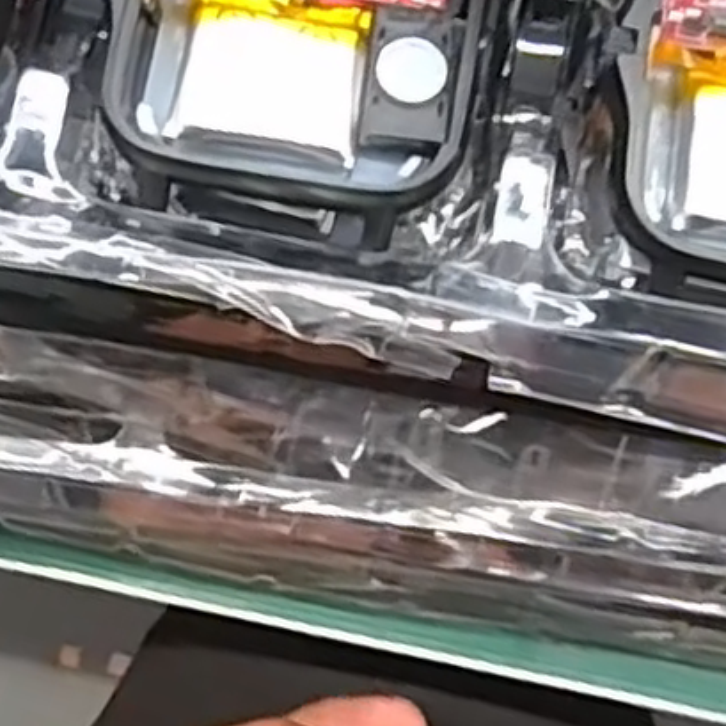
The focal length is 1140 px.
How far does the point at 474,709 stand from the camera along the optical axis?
304 mm

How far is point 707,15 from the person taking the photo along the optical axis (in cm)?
11.8

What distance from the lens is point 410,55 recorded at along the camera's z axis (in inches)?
4.53

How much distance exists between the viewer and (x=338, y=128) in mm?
116

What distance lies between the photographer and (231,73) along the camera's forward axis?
116mm

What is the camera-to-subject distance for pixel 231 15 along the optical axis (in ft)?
0.38

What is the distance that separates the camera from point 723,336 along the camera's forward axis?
11.0cm
